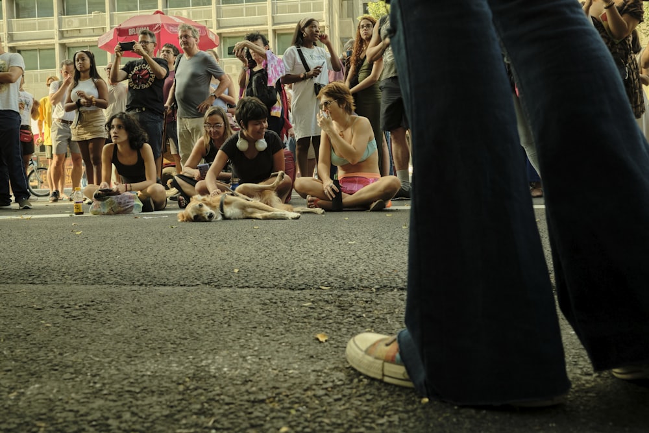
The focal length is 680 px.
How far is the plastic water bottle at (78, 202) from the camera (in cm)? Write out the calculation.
Edges: (76, 186), (79, 215)
True size: about 28.6 cm
Size in pixels = sqrt((79 - 76)^2 + (215 - 186)^2) = 29 px
Depth = focal length * true size / size in pixels = 680 * 28.6 / 29 = 670.6 cm
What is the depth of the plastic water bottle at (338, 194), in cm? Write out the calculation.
Edges: (335, 174), (338, 211)
True size: about 33.5 cm
Size in pixels = sqrt((338 - 335)^2 + (211 - 174)^2) = 37 px
Depth = focal length * true size / size in pixels = 680 * 33.5 / 37 = 615.7 cm
